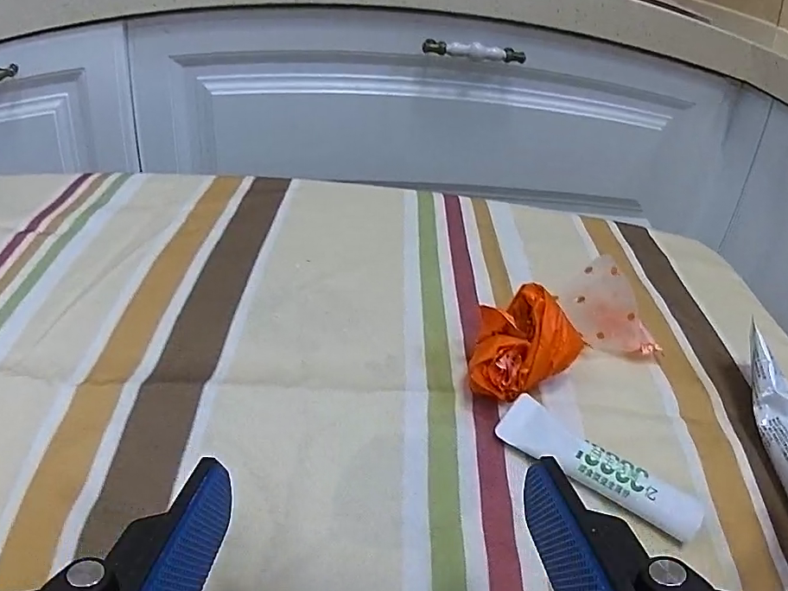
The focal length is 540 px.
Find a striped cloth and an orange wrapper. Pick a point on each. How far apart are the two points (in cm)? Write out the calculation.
Striped cloth: pixel (5, 378), depth ≈ 21.5 cm
Orange wrapper: pixel (529, 342), depth ≈ 22.3 cm
Gap across the image ≈ 24.8 cm
Depth gap = 22.3 − 21.5 = 0.8 cm
Distance = √(gap across the image² + depth gap²) = √(24.8² + 0.8²) = 24.8 cm
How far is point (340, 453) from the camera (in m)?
0.206
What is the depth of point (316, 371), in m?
0.238
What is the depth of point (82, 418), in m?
0.204
